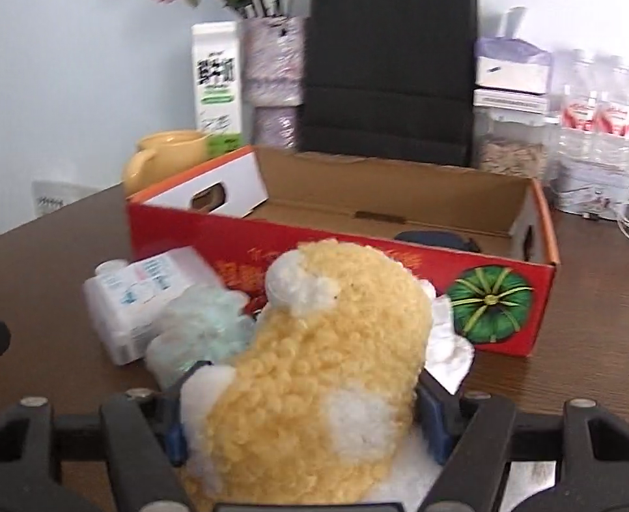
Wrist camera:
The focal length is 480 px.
What distance is there between the spot at (318, 188) and the fluffy plush toy at (315, 374) (cm)? Number only.
45.7
What's the z-distance of the spot at (72, 103) from the camera (cm)? Number only.
110.7
The long red cardboard box at (439, 217) closer than 27 centimetres to the lens? Return a boolean.
False
How far away from the viewer does the spot at (482, 244) sit (cm)? Number only.
47.9
What's the depth to the fluffy plush toy at (315, 374) (cm)? Number only.
10.8
Which is nearest the camera out of the spot at (284, 330) and the spot at (318, 188)?
spot at (284, 330)
Length of the straight line joining the long red cardboard box at (439, 217) and the spot at (42, 109) (cm)? Number only.
117.4
Now find how far the spot at (72, 103) is from the spot at (284, 330). In cm, please. Number only.
124.0
